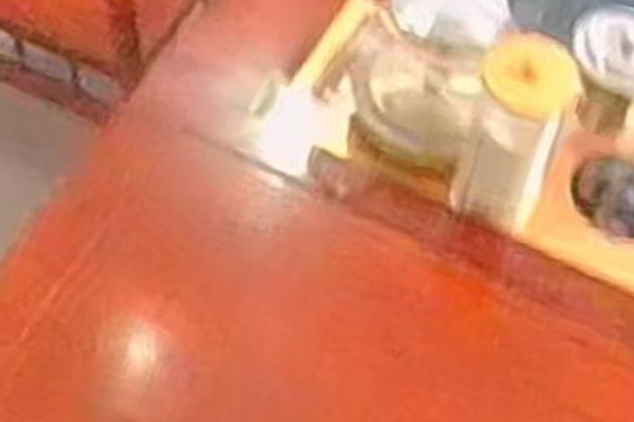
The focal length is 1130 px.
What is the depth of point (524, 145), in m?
0.85
